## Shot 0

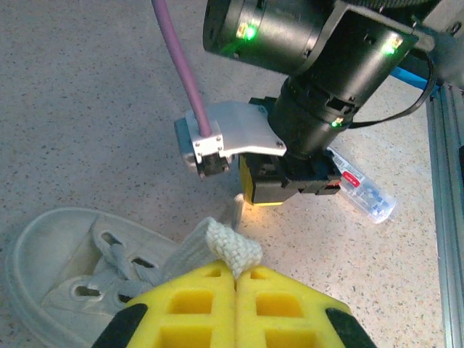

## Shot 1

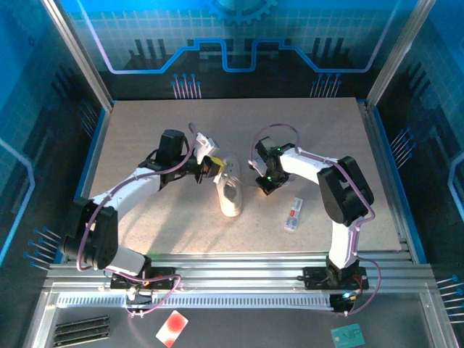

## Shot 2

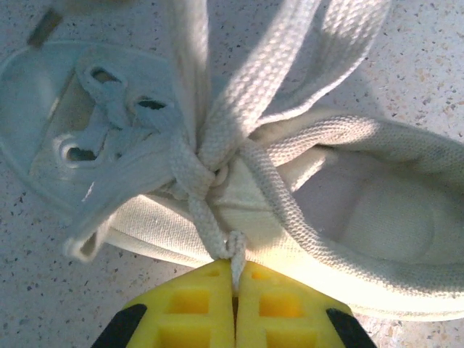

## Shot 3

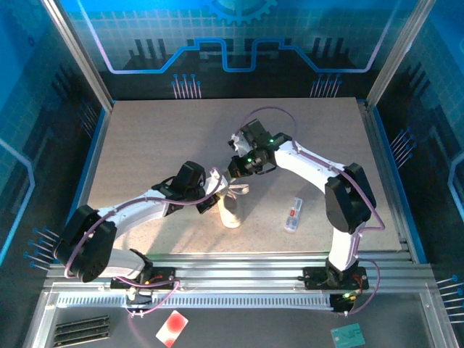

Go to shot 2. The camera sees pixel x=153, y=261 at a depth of 156 millimeters.
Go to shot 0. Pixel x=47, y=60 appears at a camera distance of 364 millimeters.
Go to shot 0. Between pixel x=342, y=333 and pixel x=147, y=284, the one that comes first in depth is pixel x=342, y=333.
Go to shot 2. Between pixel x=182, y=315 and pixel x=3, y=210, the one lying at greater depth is pixel x=3, y=210.
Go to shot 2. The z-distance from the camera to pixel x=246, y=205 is 77 millimeters.
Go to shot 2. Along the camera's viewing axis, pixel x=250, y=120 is 70 millimeters out.
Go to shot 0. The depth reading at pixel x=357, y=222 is 334 millimeters.
